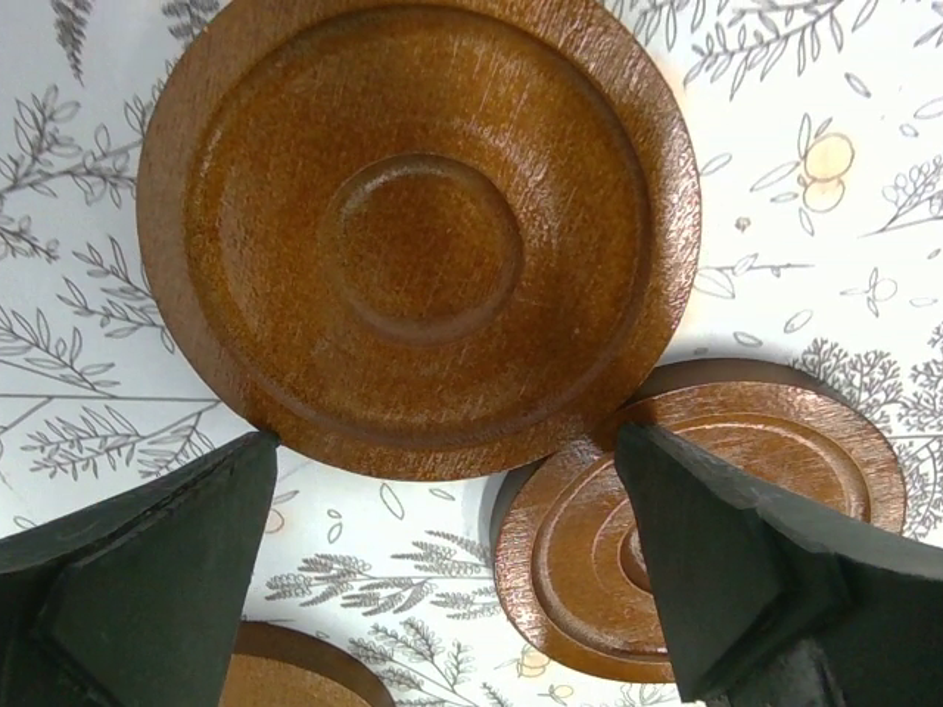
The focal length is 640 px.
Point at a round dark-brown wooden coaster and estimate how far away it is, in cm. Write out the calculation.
Location: (420, 184)
Edges: (140, 240), (697, 240)
Span in the image = 697 - 140 = 557 px
True span ≈ 10.9 cm
Depth = focal length × true span / span in the image = 640 × 10.9 / 557 = 12.5 cm
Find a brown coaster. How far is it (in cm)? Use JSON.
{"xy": [289, 669], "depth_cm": 18.8}
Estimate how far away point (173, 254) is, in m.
0.123
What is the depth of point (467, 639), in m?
0.199
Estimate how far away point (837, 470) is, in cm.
15.7
